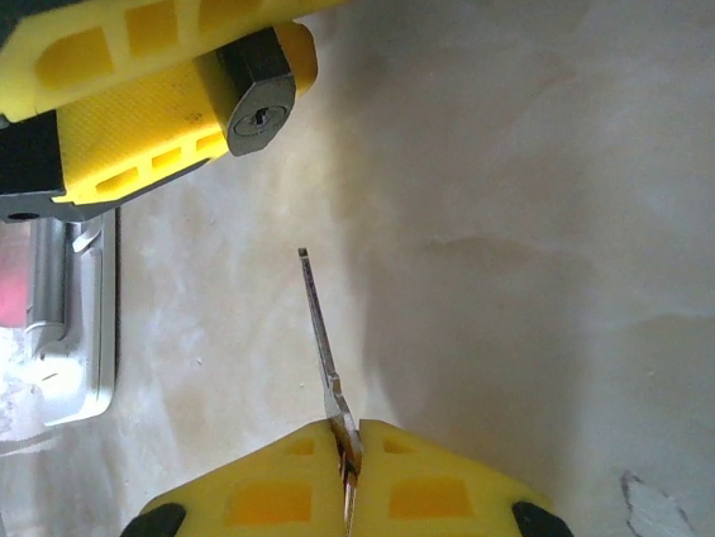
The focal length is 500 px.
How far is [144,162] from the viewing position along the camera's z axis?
10.3cm

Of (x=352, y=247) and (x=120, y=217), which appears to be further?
(x=120, y=217)

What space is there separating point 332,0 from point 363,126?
3.3cm

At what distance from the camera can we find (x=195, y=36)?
2.84 inches

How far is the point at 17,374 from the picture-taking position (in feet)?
1.02

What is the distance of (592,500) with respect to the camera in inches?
2.88

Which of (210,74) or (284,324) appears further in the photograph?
(284,324)

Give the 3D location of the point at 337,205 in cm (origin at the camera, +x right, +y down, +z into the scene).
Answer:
(-0.5, -1.5, 11.8)

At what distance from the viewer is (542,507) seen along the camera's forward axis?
0.213 ft

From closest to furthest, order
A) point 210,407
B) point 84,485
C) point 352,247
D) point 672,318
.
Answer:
1. point 672,318
2. point 352,247
3. point 210,407
4. point 84,485

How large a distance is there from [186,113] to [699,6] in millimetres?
88

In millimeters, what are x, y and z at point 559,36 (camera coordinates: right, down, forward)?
(34, -39, 84)

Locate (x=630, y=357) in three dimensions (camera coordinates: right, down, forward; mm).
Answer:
(39, 13, 72)

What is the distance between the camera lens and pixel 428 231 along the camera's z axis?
99mm

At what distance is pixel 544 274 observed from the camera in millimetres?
82

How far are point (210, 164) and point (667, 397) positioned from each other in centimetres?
14.1

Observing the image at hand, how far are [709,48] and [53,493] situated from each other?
0.964 feet

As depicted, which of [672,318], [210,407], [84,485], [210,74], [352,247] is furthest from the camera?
[84,485]

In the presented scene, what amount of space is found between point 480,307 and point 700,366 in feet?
0.11

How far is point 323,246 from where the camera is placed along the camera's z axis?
120 millimetres

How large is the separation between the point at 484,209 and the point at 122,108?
7.2 cm

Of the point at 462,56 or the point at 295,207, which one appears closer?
the point at 462,56

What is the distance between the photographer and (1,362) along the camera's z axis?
0.35 meters
